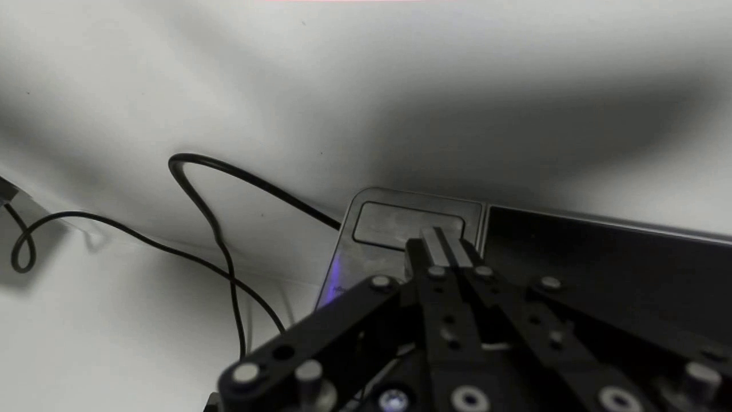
Question: More than 5 inches between the camera and the point at x=671, y=138?
Answer: Yes

Question: What's the depth to the point at x=689, y=248?
Answer: About 7.7 inches

Question: camera to the point at x=583, y=62 distance pls
Answer: About 5.9 inches

Question: How much farther off is the point at x=48, y=391 than the point at x=261, y=205?
Answer: About 7.3 inches

Question: At what distance from the camera does the point at x=468, y=126 appear?
Answer: About 7.8 inches

Question: Tell me how far it is between the point at x=671, y=138 and the point at x=468, y=126.
Answer: About 3.4 inches

Question: Find the depth of the point at x=103, y=353.
Answer: About 21.9 inches

